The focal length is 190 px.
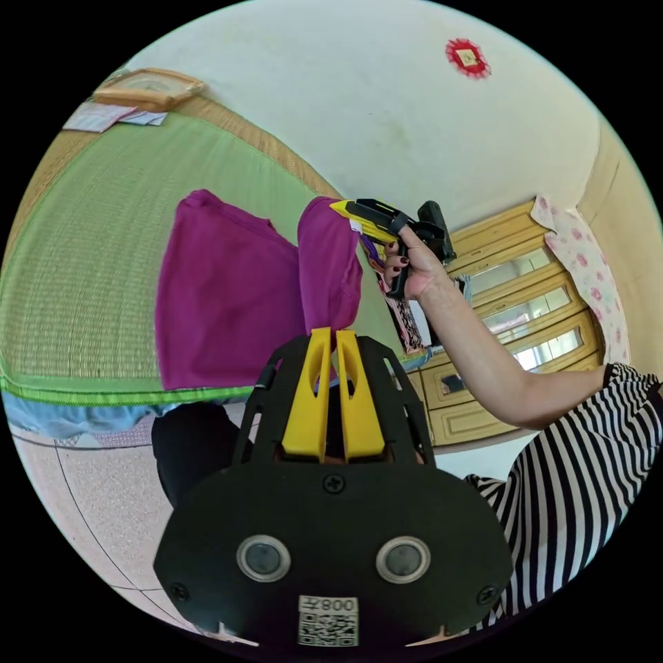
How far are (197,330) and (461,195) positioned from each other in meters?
1.973

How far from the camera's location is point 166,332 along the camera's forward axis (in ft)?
0.620

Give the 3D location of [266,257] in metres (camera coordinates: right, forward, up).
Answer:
(-0.143, 0.377, 0.167)

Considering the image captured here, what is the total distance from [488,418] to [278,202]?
2.202 m

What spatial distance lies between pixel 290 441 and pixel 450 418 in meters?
2.079

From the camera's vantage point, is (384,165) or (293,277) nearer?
(293,277)

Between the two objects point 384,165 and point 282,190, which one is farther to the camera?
point 384,165

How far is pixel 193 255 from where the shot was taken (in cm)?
24.8

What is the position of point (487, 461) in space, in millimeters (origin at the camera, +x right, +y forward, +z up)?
(1414, 1218, -1140)

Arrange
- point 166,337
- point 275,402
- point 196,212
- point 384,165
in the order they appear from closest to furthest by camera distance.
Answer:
point 275,402 < point 166,337 < point 196,212 < point 384,165

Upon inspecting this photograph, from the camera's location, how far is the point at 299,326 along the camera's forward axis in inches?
15.34

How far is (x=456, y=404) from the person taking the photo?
159.7 cm

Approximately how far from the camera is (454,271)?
159.7 centimetres

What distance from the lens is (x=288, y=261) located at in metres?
0.419

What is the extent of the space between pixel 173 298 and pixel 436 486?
314mm

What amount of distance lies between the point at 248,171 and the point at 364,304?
64.3cm

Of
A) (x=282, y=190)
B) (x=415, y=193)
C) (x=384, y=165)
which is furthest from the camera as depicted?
(x=415, y=193)

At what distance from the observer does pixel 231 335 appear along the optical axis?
26.6 centimetres

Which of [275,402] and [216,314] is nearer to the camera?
[275,402]

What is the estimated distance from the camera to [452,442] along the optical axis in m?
1.563

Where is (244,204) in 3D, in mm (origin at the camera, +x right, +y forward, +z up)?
(-224, 388, 332)

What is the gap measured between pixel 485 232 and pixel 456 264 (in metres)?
0.490

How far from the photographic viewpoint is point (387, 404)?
77mm
